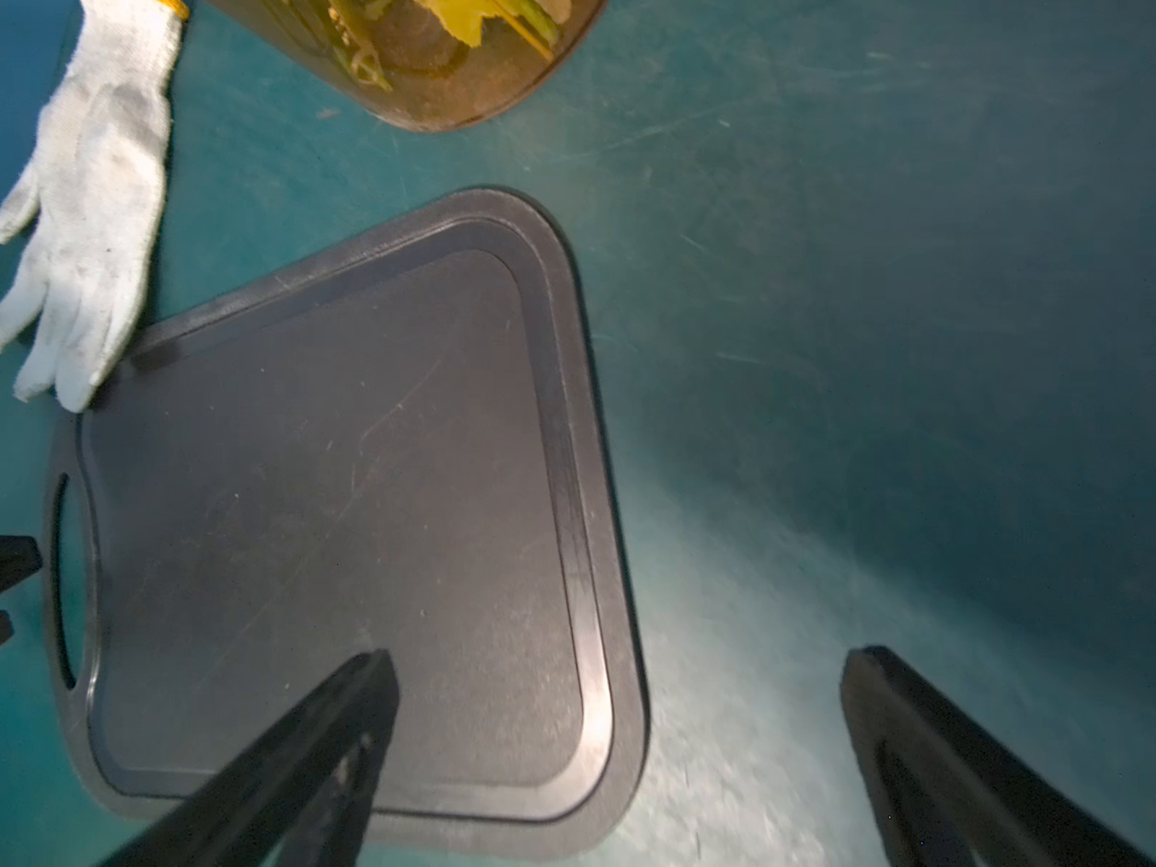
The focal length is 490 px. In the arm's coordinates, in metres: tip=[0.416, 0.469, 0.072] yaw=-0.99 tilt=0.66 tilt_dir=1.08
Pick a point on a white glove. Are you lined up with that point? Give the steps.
White glove: at (87, 225)
Going straight down, the gripper lands at: (681, 632)
Offset right in the picture ≈ -0.299 m
Offset up in the picture ≈ 0.157 m
Picture right, in the arm's axes = (cos(yaw), sin(yaw)) = (cos(-0.99), sin(-0.99)) = (0.549, -0.836)
Picture up, in the arm's axes = (-sin(yaw), cos(yaw)) = (0.836, 0.549)
Move = offset right × picture right + offset up × picture up = -0.299 × (0.549, -0.836) + 0.157 × (0.836, 0.549) = (-0.033, 0.336) m
Goal = tip + move = (0.416, 0.469) + (-0.033, 0.336) = (0.383, 0.805) m
Length of the move = √((-0.033)² + 0.336²) = 0.338 m
Lined up (within 0.02 m)? 0.338 ≥ 0.02, so no
